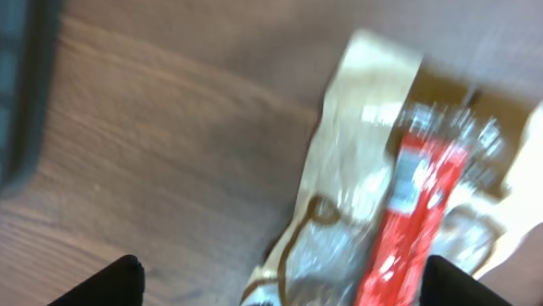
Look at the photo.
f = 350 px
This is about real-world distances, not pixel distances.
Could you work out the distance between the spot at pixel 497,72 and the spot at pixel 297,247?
16.2 cm

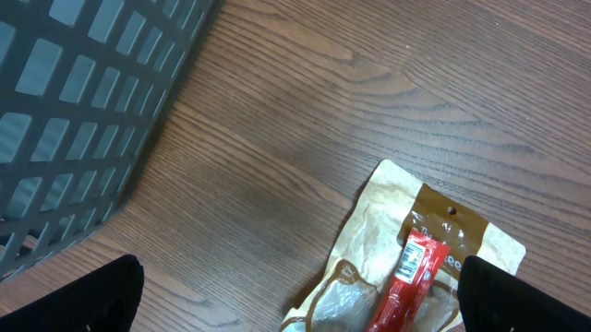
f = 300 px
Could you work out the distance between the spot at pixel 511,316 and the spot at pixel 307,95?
24.4 cm

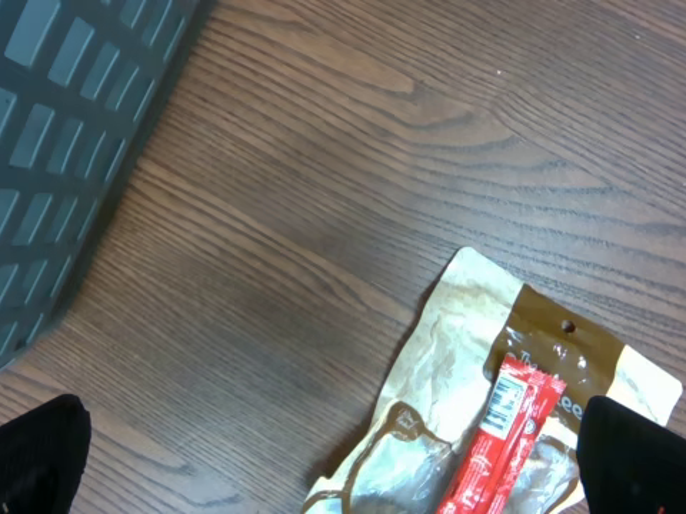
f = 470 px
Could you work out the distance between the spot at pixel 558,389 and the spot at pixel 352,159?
17.6 cm

